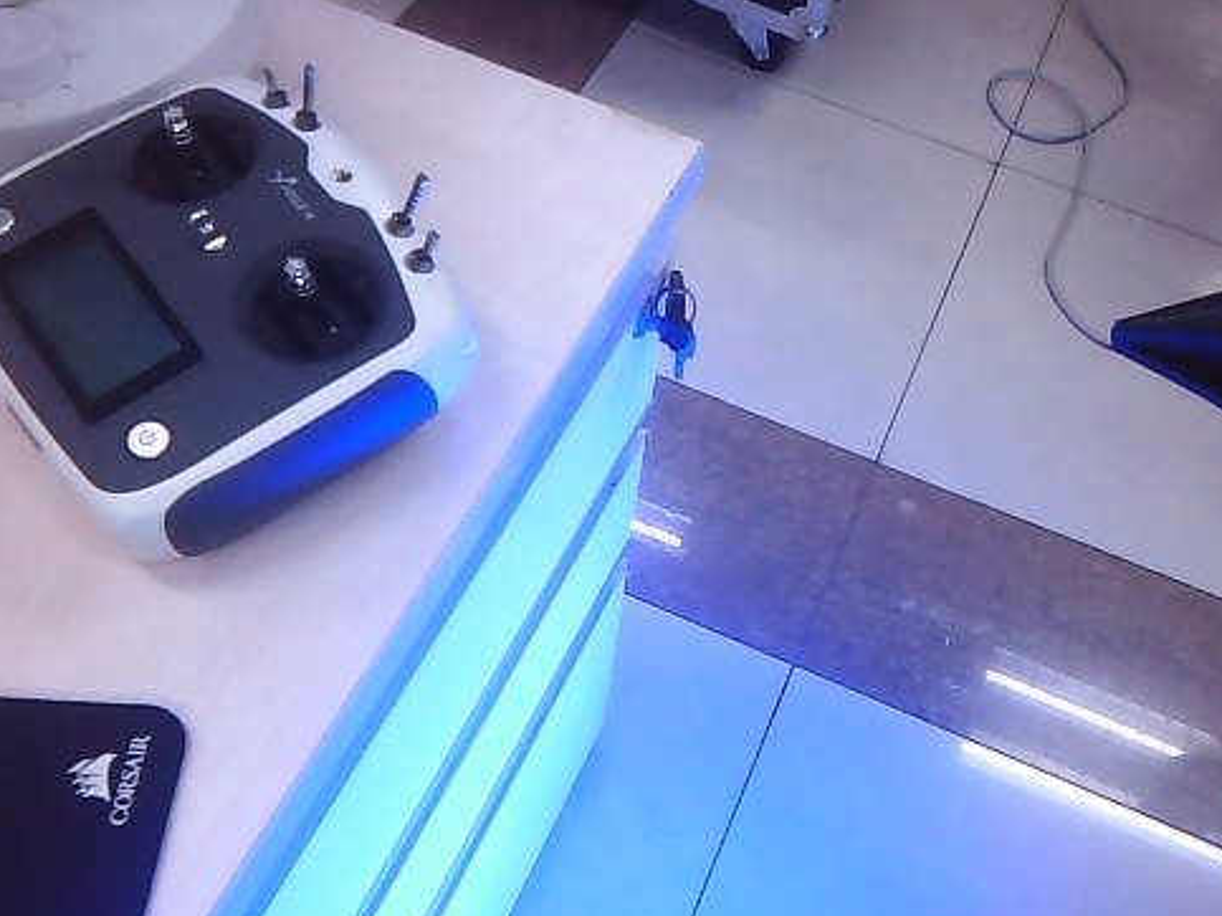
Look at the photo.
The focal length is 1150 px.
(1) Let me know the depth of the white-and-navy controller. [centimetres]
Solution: 40.2 cm.
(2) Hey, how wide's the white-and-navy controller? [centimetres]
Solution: 15.1 cm.
